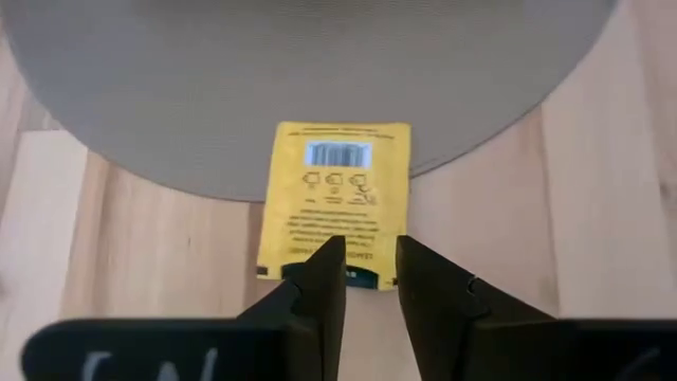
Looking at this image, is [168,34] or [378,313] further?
[168,34]

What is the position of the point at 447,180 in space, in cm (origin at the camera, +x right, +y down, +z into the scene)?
(4.9, -0.6, 15.8)

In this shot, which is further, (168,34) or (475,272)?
(168,34)

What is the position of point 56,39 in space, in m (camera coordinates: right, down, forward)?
(-0.164, -0.089, 0.195)

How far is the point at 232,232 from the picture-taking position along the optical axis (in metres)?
0.163

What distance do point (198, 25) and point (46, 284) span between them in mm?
154

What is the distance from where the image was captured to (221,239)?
6.42 inches

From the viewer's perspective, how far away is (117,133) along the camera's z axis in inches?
7.04

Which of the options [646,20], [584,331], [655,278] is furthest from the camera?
[646,20]

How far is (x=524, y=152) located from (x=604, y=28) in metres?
0.077

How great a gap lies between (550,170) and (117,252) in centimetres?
20.9

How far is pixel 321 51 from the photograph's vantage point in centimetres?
17.8

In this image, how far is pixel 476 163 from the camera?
15.9 centimetres

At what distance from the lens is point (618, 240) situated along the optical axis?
0.480 feet

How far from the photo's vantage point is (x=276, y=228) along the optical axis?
15.6cm

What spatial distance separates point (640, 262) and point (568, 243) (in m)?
0.029

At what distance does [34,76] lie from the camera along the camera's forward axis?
191mm

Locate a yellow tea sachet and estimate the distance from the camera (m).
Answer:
[339, 201], 0.154 m
